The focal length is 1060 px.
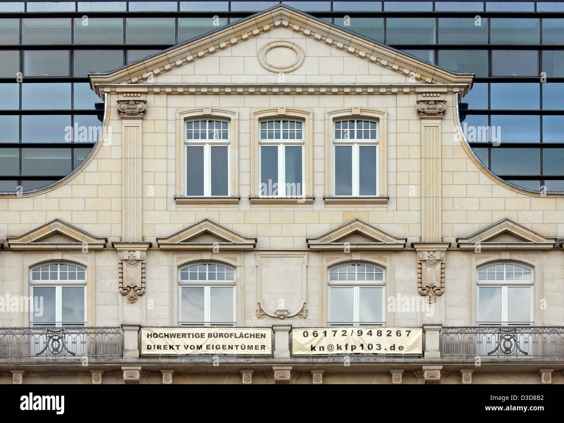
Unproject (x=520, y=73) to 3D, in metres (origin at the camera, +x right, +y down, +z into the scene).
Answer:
(9.18, -5.33, 40.97)

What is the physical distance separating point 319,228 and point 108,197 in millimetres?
6168

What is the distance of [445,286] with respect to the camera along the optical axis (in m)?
30.4

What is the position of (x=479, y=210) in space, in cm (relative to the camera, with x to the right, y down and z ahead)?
(571, -4, 3081)

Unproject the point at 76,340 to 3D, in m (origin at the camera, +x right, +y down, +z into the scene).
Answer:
(-5.68, 3.56, 29.39)

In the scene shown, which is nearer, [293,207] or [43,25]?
[293,207]

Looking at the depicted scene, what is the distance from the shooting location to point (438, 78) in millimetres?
31312

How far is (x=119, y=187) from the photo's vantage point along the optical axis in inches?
1216

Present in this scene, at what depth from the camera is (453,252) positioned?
30.6 meters

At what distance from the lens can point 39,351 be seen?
29422mm

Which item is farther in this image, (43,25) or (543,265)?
(43,25)

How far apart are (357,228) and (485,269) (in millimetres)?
3939

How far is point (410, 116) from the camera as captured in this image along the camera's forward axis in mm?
31312

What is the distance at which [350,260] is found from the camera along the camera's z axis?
1209 inches

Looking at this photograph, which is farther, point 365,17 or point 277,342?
point 365,17

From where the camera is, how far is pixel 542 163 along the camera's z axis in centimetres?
4069

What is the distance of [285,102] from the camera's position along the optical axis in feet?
103

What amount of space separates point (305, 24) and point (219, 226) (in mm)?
6615

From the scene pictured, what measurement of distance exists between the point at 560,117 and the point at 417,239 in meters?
13.1

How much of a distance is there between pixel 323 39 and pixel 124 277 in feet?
30.0

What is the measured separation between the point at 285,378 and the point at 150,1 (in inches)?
705
